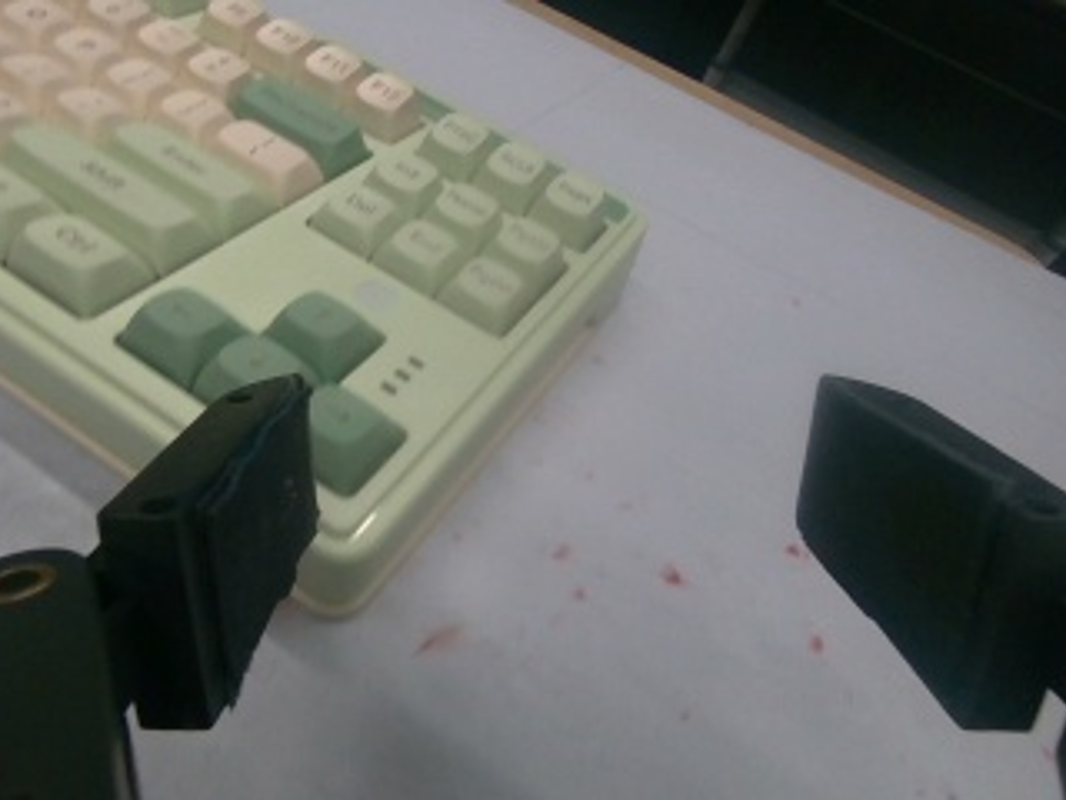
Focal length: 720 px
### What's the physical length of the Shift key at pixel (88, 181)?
Roughly 1.9 inches at its longest.

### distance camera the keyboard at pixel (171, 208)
I'd say 6.2 inches.

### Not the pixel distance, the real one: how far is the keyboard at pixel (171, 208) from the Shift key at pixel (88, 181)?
roughly 0.7 inches

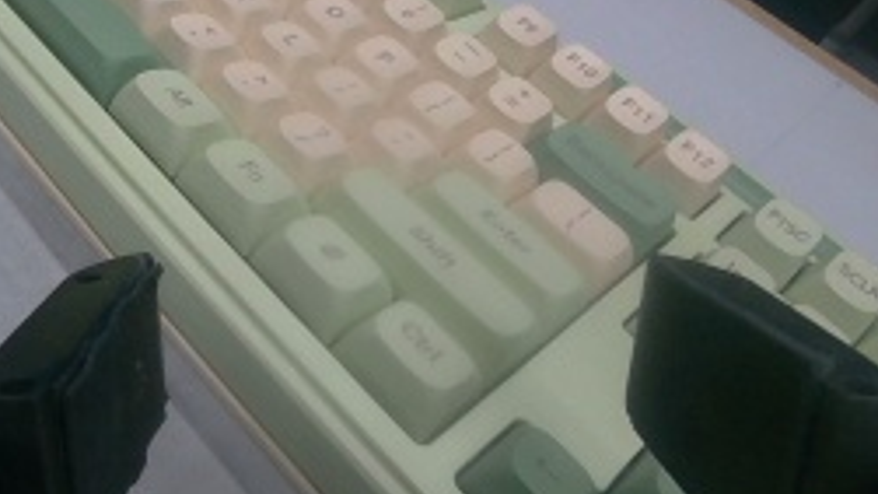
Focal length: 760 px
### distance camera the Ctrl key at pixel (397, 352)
I'd say 5.0 inches.

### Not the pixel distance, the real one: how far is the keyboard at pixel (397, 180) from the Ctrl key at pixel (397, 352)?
roughly 1.8 inches

